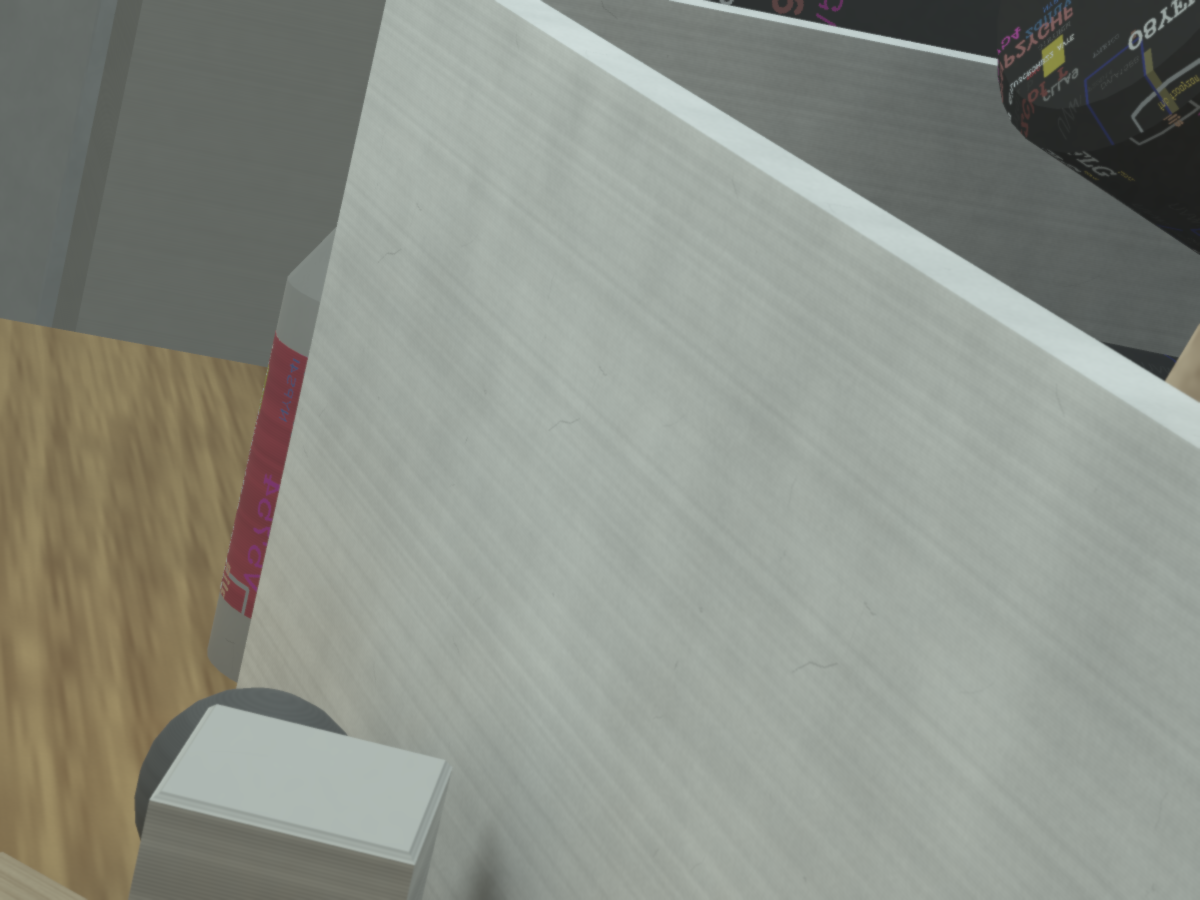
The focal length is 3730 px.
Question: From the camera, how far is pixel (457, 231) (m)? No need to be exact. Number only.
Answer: 0.69

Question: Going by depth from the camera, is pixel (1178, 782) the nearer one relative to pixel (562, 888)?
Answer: Yes

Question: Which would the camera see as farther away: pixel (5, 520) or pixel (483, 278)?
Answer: pixel (5, 520)

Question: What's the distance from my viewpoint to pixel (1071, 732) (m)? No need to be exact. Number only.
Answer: 0.44

